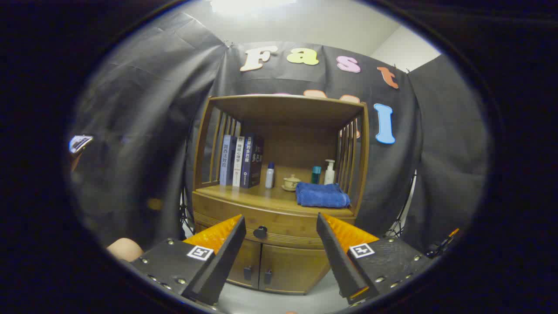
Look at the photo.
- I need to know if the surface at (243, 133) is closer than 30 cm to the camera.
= No.
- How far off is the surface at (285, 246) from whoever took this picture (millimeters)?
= 365
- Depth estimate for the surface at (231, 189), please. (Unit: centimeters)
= 53.5
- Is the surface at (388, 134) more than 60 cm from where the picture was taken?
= Yes.
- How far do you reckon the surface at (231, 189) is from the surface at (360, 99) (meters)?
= 0.956
